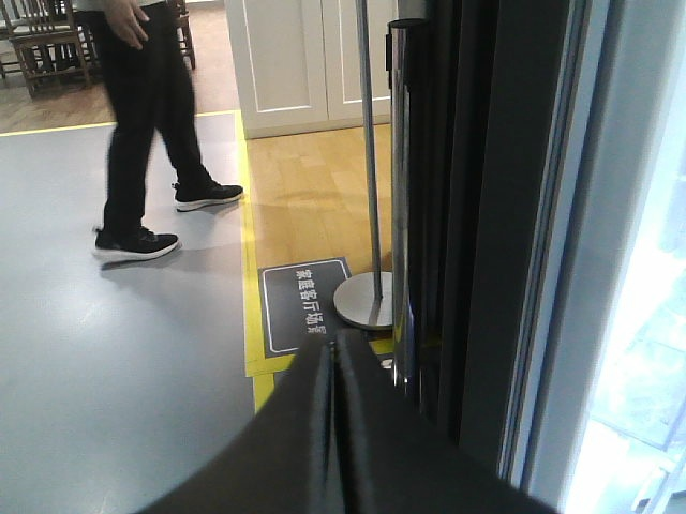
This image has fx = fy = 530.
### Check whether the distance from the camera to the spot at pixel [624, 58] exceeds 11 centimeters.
yes

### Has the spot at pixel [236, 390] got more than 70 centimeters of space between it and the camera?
yes

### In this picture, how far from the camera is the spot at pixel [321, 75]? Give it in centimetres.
292 centimeters

